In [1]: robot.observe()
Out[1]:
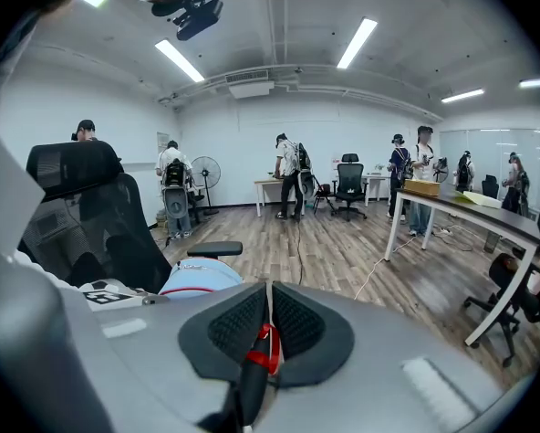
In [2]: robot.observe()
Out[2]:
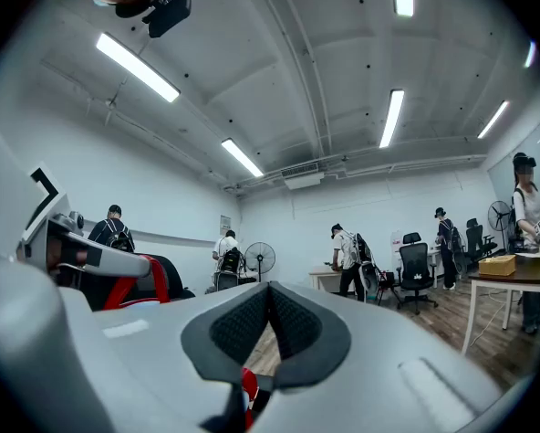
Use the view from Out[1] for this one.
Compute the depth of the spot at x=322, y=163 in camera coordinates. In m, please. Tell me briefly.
About 3.38 m from the camera.

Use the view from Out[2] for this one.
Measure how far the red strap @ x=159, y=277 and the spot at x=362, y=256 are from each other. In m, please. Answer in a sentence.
They're about 2.27 m apart.

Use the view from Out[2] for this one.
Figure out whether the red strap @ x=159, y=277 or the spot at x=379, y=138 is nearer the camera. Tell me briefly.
Closer: the red strap @ x=159, y=277

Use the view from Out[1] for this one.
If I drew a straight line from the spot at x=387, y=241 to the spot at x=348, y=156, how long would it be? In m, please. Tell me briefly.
approx 1.89 m

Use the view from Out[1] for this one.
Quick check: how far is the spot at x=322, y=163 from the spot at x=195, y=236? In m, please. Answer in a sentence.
I'd say 3.38 m.

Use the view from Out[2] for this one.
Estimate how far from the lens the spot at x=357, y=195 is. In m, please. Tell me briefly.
About 3.24 m from the camera.

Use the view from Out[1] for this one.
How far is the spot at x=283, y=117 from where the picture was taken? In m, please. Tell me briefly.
Somewhere near 3.06 m.

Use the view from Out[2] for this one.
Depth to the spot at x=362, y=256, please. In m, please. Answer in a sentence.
Its depth is about 1.77 m.

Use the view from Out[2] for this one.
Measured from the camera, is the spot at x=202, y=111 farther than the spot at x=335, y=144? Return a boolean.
False

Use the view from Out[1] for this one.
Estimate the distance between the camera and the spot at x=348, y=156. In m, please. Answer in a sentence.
The camera is 2.54 m from the spot at x=348, y=156.

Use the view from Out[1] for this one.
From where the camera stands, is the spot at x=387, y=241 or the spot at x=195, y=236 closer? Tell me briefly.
Going with the spot at x=387, y=241.

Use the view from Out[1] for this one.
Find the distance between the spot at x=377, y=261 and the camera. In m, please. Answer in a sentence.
It's 1.23 m away.

